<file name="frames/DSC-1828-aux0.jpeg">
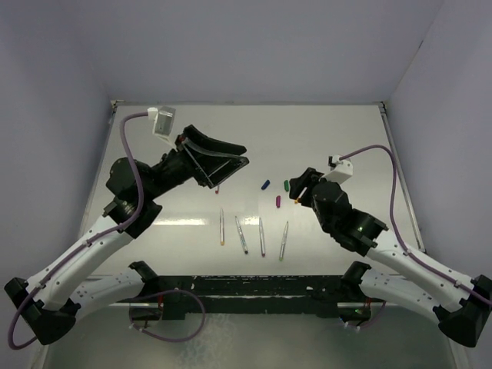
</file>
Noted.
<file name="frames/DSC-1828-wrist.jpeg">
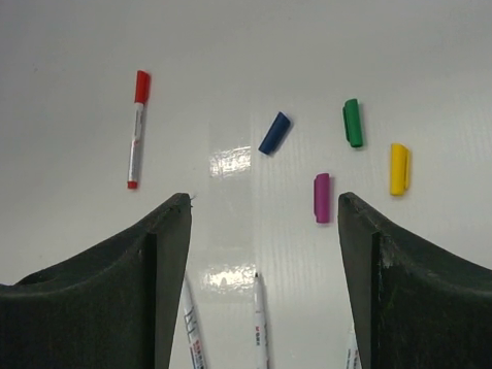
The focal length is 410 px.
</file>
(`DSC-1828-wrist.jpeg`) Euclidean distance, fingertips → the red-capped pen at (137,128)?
Estimated at 35.0 cm.

